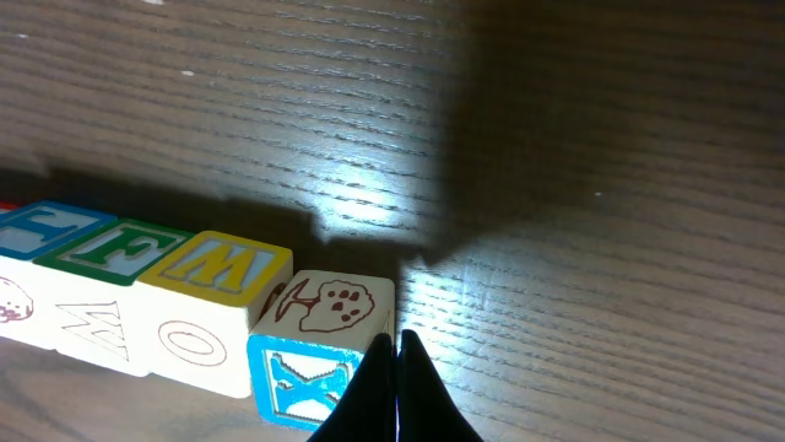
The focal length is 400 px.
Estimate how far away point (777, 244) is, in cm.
9.0
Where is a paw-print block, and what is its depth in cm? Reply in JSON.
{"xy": [325, 318], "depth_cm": 9.9}
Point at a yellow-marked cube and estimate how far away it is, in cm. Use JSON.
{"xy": [211, 287], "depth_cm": 9.8}
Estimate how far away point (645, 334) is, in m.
0.105
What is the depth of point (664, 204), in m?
0.091
